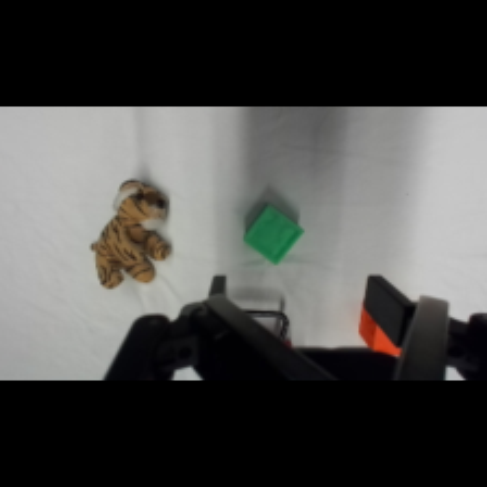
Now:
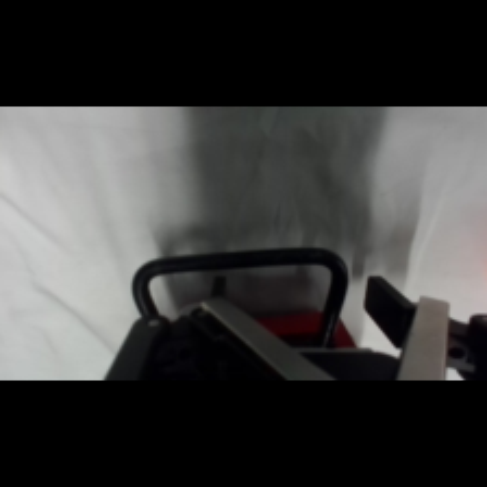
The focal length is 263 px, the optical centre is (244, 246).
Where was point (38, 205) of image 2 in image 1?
[175, 282]
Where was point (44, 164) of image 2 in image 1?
[183, 269]
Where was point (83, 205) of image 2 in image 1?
[192, 284]
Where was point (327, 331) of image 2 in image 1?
[278, 341]
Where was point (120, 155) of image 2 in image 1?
[210, 268]
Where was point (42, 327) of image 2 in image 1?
hidden
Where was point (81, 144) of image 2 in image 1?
[197, 264]
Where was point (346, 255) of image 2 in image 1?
[292, 313]
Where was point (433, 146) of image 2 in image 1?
[322, 275]
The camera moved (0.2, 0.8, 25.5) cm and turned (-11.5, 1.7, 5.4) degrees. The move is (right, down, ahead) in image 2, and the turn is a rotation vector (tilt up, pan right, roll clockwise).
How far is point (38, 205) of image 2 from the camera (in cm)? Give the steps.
Match in image 1: (175, 282)
Lens distortion: small
With the camera's turn undone = (175, 282) rotated by (11.5, -1.7, -5.4) degrees = (169, 236)
Parallax in x = 169 - 38 = 131 px
Pixels from centre = 169 - 244 = -75 px
Depth = (focal length · move right - pixels from centre · move ahead) / parallax = (263 · 0.2 - (-75) · 25.5) / 131 = (52.6 - (-1912.5)) / 131 = 1965.1 / 131 = 15.0 cm
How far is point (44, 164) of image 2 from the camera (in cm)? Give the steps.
Match in image 1: (183, 269)
Lens distortion: small
With the camera's turn undone = (183, 269) rotated by (11.5, -1.7, -5.4) degrees = (175, 222)
Parallax in x = 175 - 44 = 131 px
Pixels from centre = 175 - 244 = -69 px
Depth = (focal length · move right - pixels from centre · move ahead) / parallax = (263 · 0.2 - (-69) · 25.5) / 131 = (52.6 - (-1759.5)) / 131 = 1812.1 / 131 = 13.8 cm
